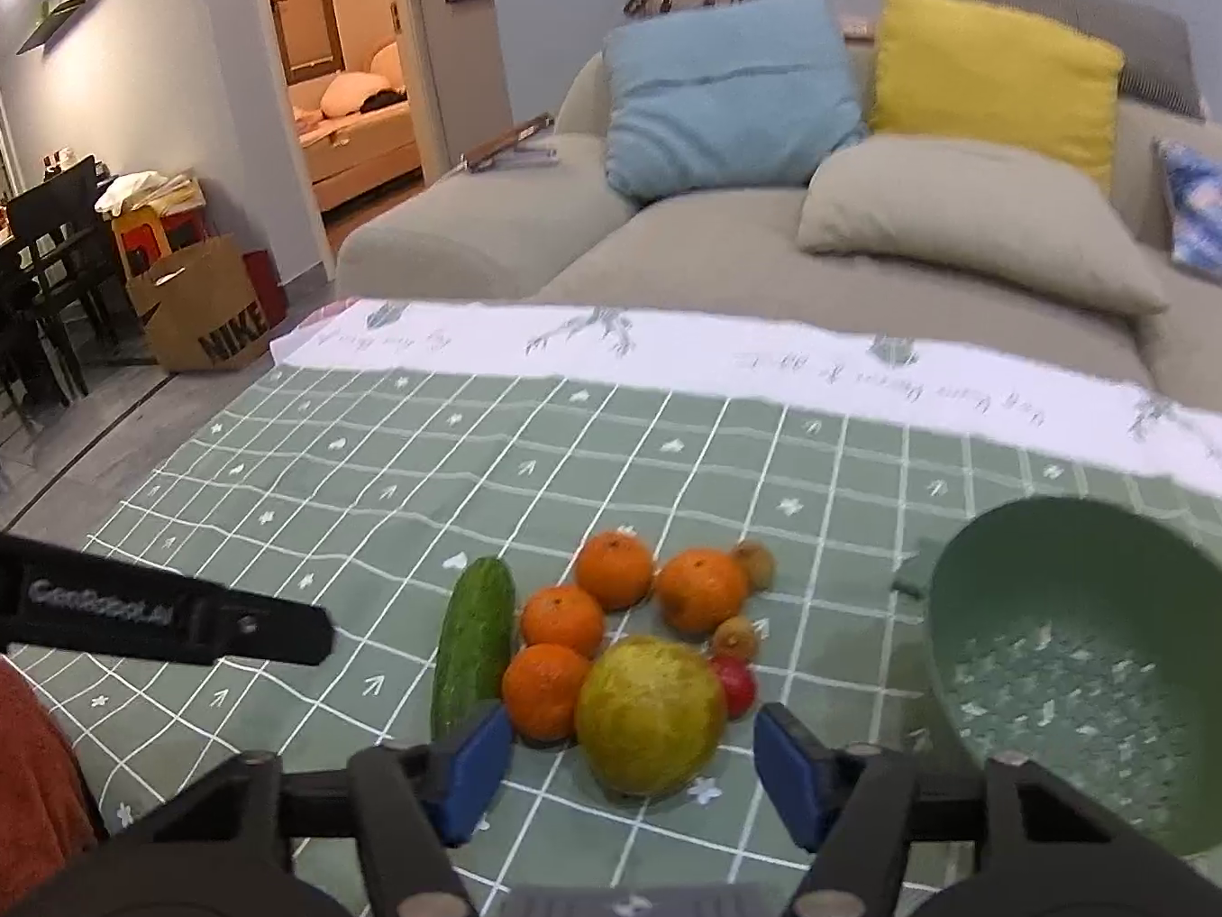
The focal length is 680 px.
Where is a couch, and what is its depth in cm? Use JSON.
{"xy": [922, 297], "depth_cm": 63.8}
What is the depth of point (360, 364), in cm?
65.3
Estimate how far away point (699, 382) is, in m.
0.551
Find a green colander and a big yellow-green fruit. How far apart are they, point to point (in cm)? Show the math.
Green colander: at (1104, 661), depth ~ 31.2 cm
Big yellow-green fruit: at (649, 715), depth ~ 26.4 cm
Offset in the image plane ~ 26.0 cm
Depth offset = 31.2 - 26.4 = 4.8 cm
Distance = sqrt(offset in the image plane**2 + depth offset**2) = sqrt(26.0**2 + 4.8**2) = 26.4 cm
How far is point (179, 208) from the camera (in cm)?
168.2
